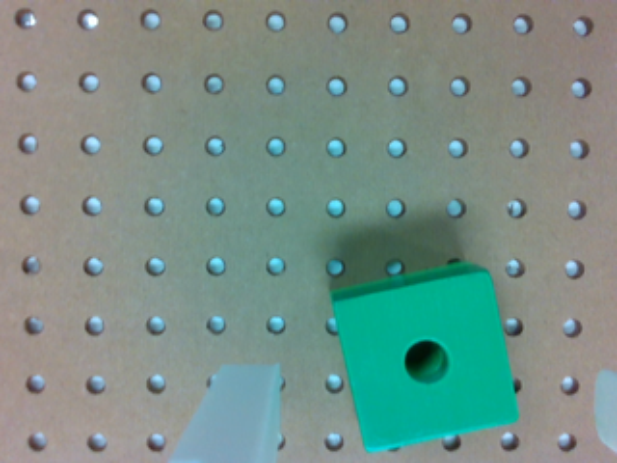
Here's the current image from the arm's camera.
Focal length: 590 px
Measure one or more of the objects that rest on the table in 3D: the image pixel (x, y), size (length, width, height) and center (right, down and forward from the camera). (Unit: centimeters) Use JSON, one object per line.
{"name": "green block", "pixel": [425, 355], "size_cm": [6.1, 5.9, 3.3], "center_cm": [4.4, 4.7, 23.7]}

